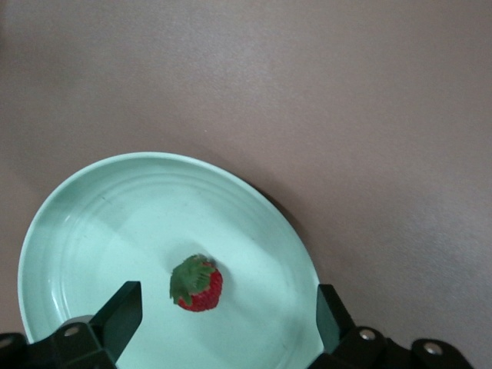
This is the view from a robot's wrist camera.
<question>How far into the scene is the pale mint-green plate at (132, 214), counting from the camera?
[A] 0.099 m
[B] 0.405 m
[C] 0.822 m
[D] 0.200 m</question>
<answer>D</answer>
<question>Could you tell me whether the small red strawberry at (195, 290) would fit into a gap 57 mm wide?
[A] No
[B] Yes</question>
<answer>B</answer>
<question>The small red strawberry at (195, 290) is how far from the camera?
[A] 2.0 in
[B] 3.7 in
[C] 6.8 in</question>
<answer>C</answer>
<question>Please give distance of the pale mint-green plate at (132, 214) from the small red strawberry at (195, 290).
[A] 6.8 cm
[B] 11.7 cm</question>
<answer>A</answer>
